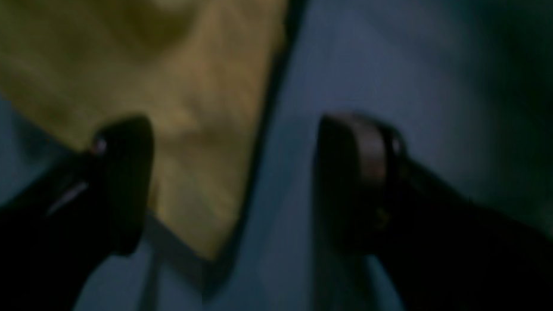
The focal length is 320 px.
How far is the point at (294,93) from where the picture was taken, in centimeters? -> Roughly 11.3 centimeters from the viewpoint.
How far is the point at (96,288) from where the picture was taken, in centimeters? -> Roughly 13.5 centimeters from the viewpoint.
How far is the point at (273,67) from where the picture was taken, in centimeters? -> Roughly 11.3 centimeters from the viewpoint.
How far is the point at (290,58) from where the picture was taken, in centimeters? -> Roughly 11.4 centimeters from the viewpoint.
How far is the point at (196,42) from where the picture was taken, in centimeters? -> Roughly 12.0 centimeters from the viewpoint.
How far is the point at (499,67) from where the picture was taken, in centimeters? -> Roughly 9.8 centimeters from the viewpoint.
